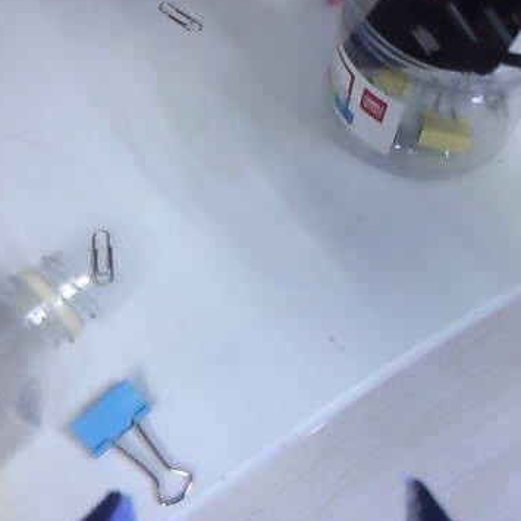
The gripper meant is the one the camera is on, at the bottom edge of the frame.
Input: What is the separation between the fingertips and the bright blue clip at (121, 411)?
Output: It's 17.3 centimeters.
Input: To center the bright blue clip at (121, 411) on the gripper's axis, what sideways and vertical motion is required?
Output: Move the gripper 7.2 centimeters to the left and 9.9 centimeters down.
